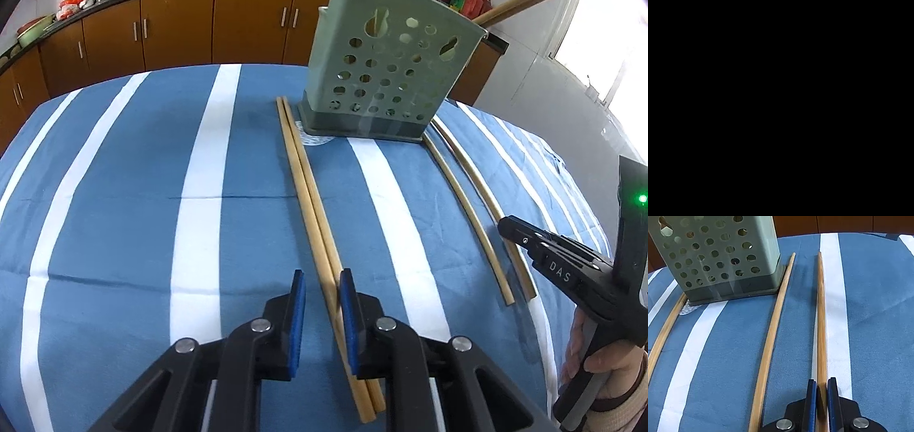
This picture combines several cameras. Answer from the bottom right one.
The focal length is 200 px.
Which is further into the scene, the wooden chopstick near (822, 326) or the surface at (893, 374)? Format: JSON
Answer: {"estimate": "wooden chopstick near (822, 326)"}
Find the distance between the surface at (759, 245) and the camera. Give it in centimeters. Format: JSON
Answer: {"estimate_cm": 17.8}
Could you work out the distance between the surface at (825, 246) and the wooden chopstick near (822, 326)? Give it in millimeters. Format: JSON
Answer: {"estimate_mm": 162}
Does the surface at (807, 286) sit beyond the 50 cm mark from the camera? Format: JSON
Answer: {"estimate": false}
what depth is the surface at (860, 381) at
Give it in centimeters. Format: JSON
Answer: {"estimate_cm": 12.3}
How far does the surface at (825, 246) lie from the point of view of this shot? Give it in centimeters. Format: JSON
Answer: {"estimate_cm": 27.0}
